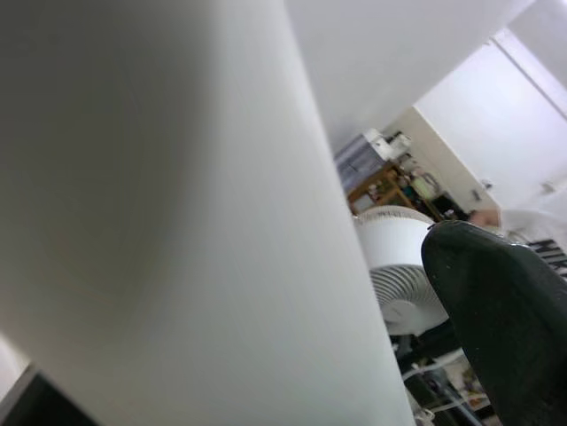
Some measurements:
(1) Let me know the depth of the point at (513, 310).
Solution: Approx. 65 millimetres
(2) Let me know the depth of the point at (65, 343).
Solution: Approx. 61 millimetres
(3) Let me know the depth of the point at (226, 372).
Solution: Approx. 59 millimetres
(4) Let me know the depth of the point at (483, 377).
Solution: Approx. 72 millimetres
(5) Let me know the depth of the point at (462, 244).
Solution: Approx. 82 millimetres
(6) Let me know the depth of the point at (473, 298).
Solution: Approx. 76 millimetres
